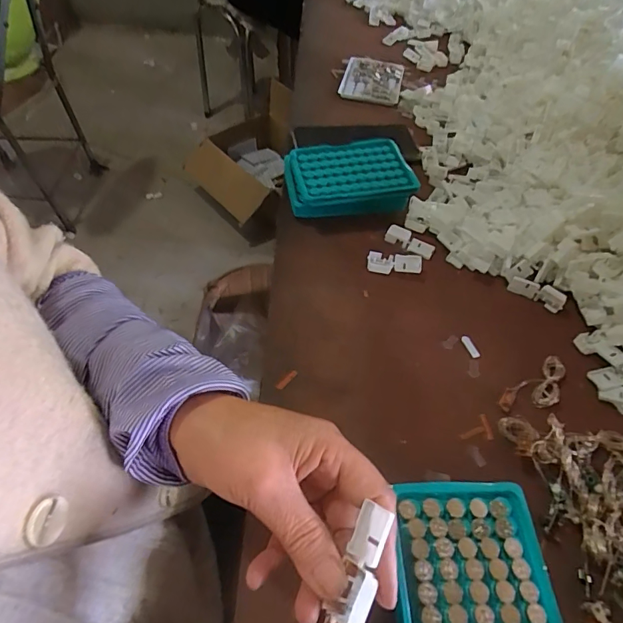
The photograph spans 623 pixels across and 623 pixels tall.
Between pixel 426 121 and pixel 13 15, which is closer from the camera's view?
pixel 426 121

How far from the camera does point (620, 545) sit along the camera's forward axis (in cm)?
30.7

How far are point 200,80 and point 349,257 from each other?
207.0 cm

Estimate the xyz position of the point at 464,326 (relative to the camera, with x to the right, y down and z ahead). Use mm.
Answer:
(150, 14, 422)

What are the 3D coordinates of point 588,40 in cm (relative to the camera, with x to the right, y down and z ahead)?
(45.2, -44.3, 68.2)

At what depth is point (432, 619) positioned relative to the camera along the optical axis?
0.841 feet

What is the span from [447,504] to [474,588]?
48 millimetres

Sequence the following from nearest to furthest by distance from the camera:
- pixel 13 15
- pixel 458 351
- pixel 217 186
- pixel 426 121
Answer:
pixel 458 351 < pixel 426 121 < pixel 13 15 < pixel 217 186

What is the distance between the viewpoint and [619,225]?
437mm

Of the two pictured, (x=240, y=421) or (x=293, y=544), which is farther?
(x=240, y=421)

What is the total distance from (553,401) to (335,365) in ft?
0.635

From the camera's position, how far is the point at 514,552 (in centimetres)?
28.0

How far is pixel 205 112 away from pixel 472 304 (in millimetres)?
2101

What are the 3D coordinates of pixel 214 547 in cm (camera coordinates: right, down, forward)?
(-9.2, 22.3, 42.5)

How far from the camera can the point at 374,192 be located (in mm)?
484

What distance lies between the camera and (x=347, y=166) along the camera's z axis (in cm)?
50.4

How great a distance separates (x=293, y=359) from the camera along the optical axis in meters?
0.395

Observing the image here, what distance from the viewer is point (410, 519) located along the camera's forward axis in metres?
0.286

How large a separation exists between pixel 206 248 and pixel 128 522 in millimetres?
1370

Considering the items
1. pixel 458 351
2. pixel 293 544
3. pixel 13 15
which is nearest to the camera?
pixel 293 544

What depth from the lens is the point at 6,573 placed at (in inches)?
8.34

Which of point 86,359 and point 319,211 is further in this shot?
point 319,211

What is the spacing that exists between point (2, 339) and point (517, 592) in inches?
12.57
